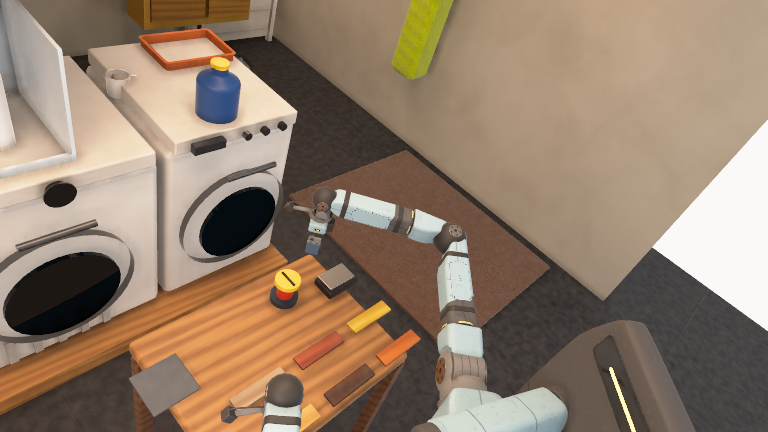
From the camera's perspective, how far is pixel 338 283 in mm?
1854

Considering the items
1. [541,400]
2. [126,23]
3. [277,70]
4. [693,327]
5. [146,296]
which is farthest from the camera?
[277,70]

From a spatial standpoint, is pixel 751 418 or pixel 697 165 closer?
pixel 697 165

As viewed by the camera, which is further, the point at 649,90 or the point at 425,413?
the point at 649,90

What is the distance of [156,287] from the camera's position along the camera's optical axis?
2.455 m

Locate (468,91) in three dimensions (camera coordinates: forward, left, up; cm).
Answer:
(373.7, -60.9, 89.7)

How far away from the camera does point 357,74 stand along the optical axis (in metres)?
4.438

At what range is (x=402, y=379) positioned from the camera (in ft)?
8.780

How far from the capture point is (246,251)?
110.09 inches

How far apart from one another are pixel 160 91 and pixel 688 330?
11.841 feet

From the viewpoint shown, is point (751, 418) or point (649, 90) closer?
point (649, 90)

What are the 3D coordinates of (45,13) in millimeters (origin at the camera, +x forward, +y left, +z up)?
(3573, 2333, 1395)

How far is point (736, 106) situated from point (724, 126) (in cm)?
11.4

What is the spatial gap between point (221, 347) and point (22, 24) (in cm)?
119.3

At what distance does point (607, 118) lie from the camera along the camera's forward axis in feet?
10.272

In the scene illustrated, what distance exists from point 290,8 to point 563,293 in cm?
341.2

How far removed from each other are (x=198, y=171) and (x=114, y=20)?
255.0 cm

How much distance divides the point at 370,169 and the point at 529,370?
179.1cm

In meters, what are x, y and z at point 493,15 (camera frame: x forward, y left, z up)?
(3.409, -0.720, 1.318)

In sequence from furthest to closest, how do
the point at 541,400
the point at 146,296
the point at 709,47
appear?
1. the point at 709,47
2. the point at 146,296
3. the point at 541,400

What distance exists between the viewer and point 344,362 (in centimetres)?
167.3

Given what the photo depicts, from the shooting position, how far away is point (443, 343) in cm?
137.3

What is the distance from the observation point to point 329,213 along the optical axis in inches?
62.18
